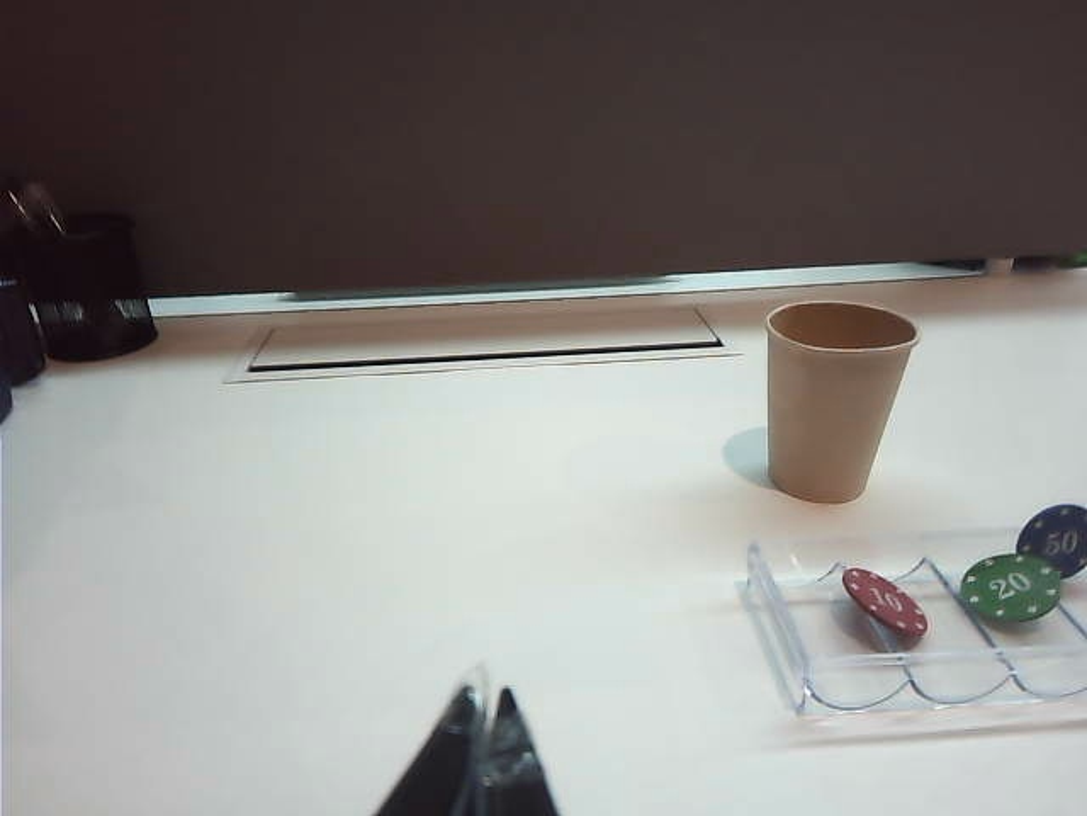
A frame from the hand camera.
Operator: What is the real-world size of the cup seen at <839, 356> at its longest?
a. 4.3 inches b. 9.4 inches c. 6.3 inches
Robot: a. 4.3 inches
Operator: Give the depth of the chip seen at <1006, 587> relative to the camera.
a. 21.4 inches b. 13.1 inches
Robot: b. 13.1 inches
Operator: I need the actual distance from the chip seen at <1006, 587> to the cup seen at <839, 356>, not the on-screen one.
a. 1.8 inches b. 4.8 inches c. 3.0 inches
Robot: b. 4.8 inches
